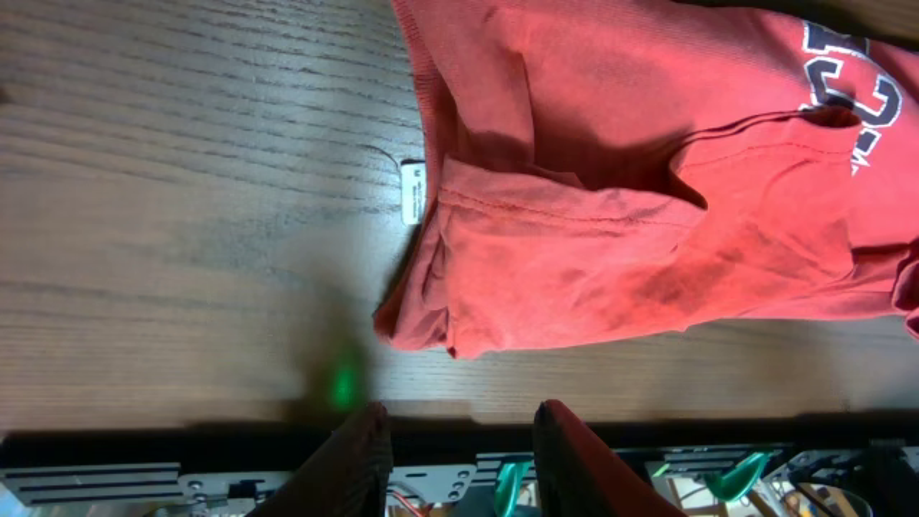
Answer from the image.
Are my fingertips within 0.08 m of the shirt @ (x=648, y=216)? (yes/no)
No
